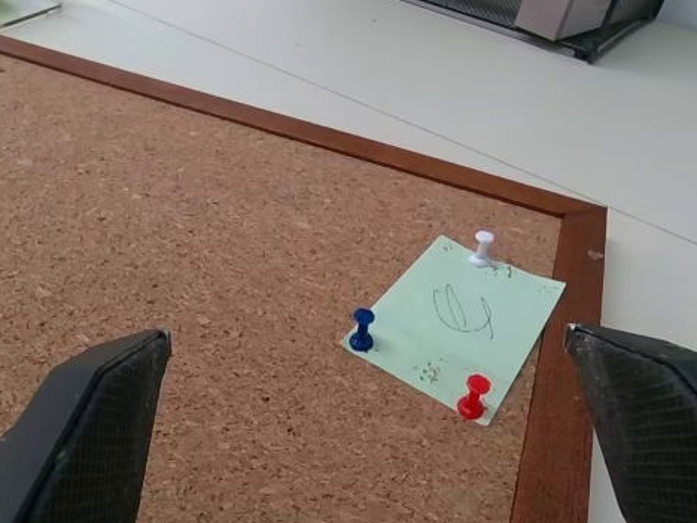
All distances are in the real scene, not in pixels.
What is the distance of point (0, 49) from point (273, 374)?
272 mm

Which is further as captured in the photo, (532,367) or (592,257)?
(592,257)

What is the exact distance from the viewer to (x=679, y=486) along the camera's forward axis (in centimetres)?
7.3

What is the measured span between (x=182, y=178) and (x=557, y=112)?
0.828 ft

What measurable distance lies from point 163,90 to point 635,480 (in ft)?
0.934

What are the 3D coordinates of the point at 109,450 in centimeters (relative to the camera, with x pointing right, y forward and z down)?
(-3.1, 7.2, 2.4)

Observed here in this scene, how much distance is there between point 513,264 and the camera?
23.0cm

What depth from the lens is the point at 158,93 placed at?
299 mm

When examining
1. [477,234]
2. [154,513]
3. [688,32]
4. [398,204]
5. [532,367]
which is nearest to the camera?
[154,513]

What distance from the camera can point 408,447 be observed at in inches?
6.13

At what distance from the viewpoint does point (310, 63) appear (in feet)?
1.288

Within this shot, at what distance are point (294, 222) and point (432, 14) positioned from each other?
0.357 m

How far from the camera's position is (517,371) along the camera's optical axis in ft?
0.602

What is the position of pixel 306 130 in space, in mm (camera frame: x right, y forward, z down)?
(-21, 288, -63)

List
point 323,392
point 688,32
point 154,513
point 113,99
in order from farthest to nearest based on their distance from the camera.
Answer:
point 688,32
point 113,99
point 323,392
point 154,513

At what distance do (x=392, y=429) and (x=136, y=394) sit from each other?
0.300ft

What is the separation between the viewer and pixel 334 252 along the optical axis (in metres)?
0.218

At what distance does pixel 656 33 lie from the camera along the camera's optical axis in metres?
0.556

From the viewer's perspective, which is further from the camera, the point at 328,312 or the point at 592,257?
the point at 592,257

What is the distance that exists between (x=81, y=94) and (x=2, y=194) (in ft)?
0.310

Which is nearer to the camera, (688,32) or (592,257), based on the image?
(592,257)

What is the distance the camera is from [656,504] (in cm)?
7.8

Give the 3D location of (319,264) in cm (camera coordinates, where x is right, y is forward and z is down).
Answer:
(-1.1, 21.2, 0.1)
